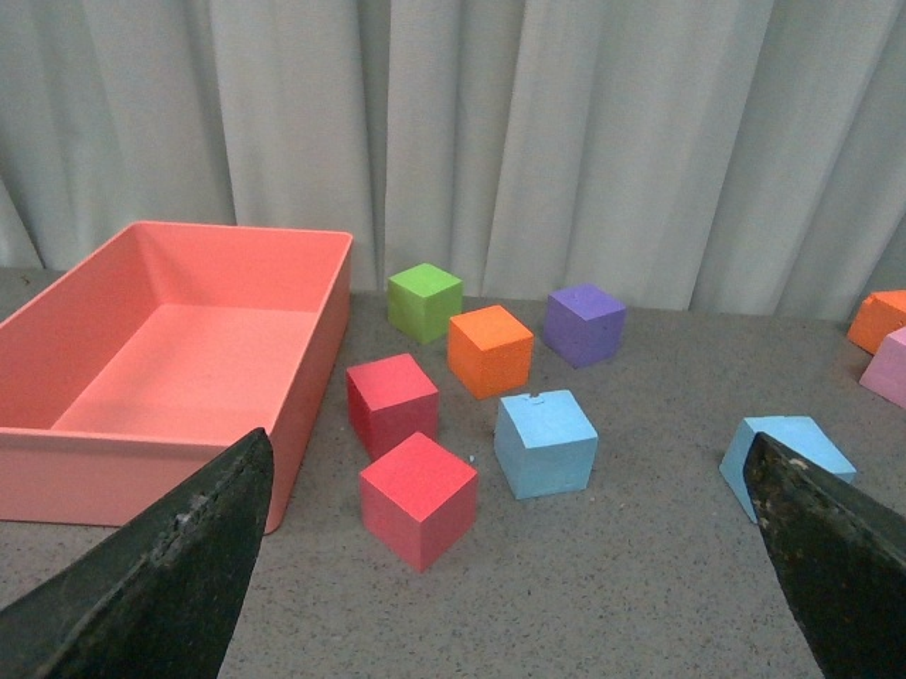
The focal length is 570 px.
Suppose you drive the end effector forward by 18 centimeters. Would you still come up short of the marked blue cube @ [545, 439]?
Answer: Yes
The gripper must shift which way to line up with the marked blue cube @ [545, 439], left or right?
Answer: Right
